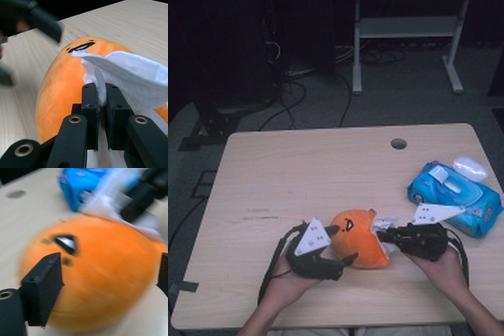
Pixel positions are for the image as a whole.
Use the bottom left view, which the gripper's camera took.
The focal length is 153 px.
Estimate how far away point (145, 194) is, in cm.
14.2
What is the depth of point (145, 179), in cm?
14.6
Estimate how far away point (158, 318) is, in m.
0.172
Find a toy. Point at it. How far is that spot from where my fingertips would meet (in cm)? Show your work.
Where the fingertips would meet: pixel (110, 262), depth: about 11.4 cm
Toy: pixel (99, 273), depth: about 11.7 cm
Ahead = object depth - fingertip depth = 11.7 - 11.4 = 0.3 cm
Right of the fingertips: about -0.8 cm
Down from the fingertips: about 0.9 cm
Straight-line distance = sqrt(ahead^2 + right^2 + down^2) = sqrt(0.3^2 + (-0.8)^2 + 0.9^2) = 1.2 cm
